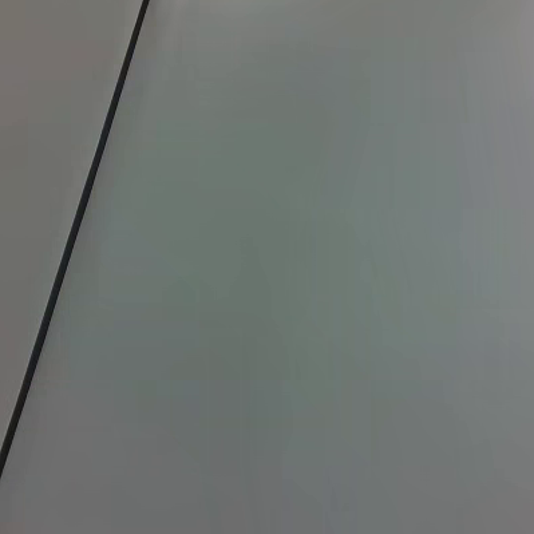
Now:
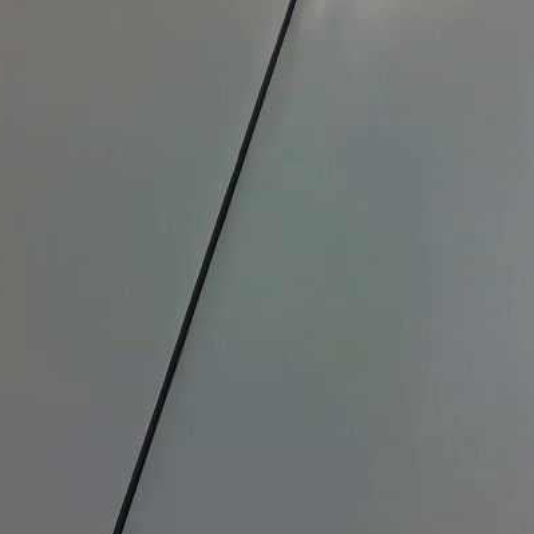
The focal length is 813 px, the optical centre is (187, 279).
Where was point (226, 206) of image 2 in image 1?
[87, 196]
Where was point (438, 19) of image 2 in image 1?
[294, 5]
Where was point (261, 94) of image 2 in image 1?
[121, 81]
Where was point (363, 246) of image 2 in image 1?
[225, 232]
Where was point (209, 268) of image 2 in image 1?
[70, 259]
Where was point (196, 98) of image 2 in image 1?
[51, 85]
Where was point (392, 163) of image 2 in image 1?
[252, 149]
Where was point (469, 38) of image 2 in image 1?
[323, 24]
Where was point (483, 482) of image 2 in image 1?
[342, 458]
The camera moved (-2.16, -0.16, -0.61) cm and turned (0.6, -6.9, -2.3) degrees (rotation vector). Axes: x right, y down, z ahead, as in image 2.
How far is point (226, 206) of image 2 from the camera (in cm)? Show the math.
Same point in image 1: (87, 196)
Lens distortion: small
Corrected for the turn = (87, 196) rotated by (-0.6, 6.9, 2.3) degrees = (189, 203)
Shift in x = 189 - 226 = -37 px
Pixels from centre = 189 - 187 = 2 px
Depth = (focal length × move right - pixels from centre × move ahead) / shift = (813 × (-2.16) - 2 × (-0.61)) / (-37) = (-1756.08 - (-1.22)) / (-37) = -1754.86 / (-37) = 47.4 cm
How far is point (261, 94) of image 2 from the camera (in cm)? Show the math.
Same point in image 1: (121, 81)
Lens distortion: small
Corrected for the turn = (121, 81) rotated by (-0.6, 6.9, 2.3) degrees = (227, 90)
Shift in x = 227 - 261 = -34 px
Pixels from centre = 227 - 187 = 40 px
Depth = (focal length × move right - pixels from centre × move ahead) / shift = (813 × (-2.16) - 40 × (-0.61)) / (-34) = (-1756.08 - (-24.4)) / (-34) = -1731.68 / (-34) = 50.9 cm
